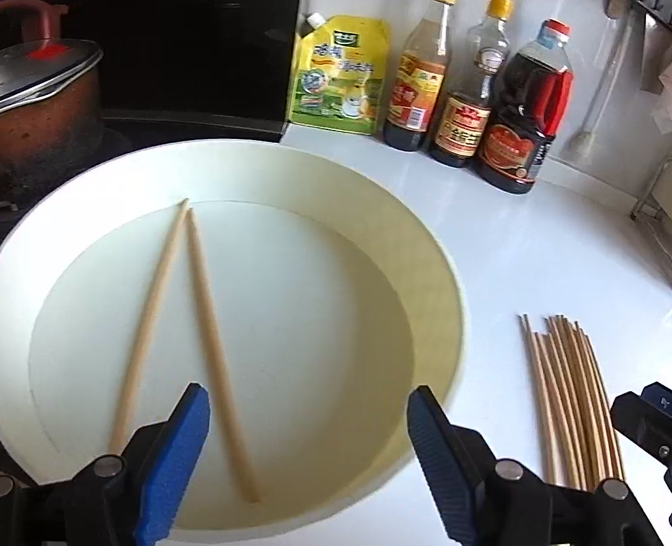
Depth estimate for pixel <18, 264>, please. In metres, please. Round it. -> about 0.19 metres
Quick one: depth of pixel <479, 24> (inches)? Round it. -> about 16 inches
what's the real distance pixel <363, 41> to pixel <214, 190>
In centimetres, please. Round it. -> about 34 centimetres
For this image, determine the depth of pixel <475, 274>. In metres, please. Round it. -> about 0.37 metres
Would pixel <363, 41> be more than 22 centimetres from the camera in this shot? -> yes
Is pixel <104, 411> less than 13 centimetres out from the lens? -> no
